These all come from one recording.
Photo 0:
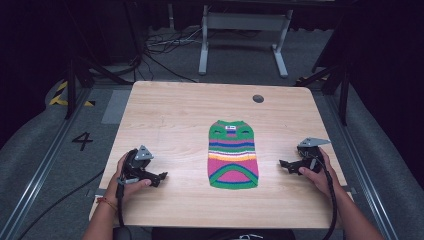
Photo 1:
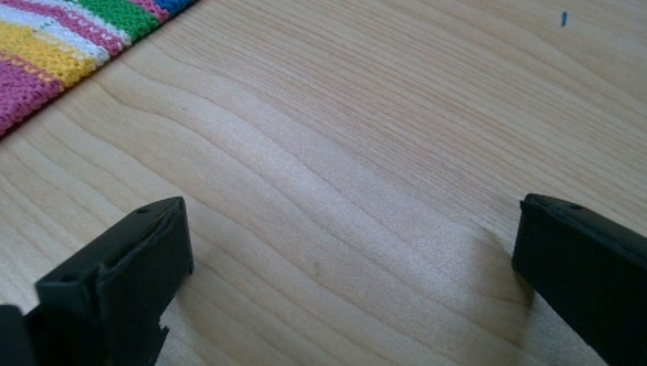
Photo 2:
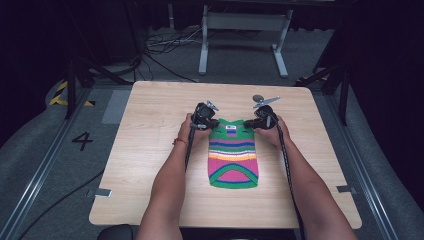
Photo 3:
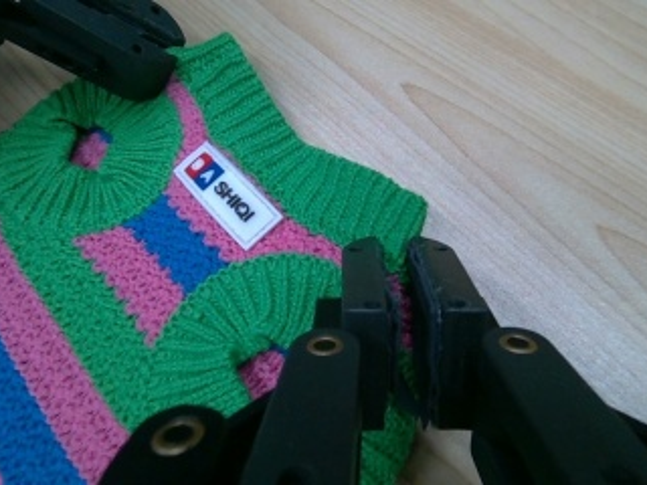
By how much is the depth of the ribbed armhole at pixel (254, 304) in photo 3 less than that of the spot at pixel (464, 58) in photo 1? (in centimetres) 3.8
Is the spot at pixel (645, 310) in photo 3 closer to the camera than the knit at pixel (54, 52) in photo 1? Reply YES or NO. YES
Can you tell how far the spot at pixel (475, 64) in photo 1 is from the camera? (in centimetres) 13.4
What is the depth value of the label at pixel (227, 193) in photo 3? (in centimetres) 11.5
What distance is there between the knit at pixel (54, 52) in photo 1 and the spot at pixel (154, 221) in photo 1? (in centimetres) 11.3
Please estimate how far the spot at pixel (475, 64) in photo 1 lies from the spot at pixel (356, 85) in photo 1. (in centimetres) 5.0
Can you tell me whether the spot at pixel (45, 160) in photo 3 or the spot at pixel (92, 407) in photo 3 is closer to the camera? spot at pixel (92, 407) in photo 3
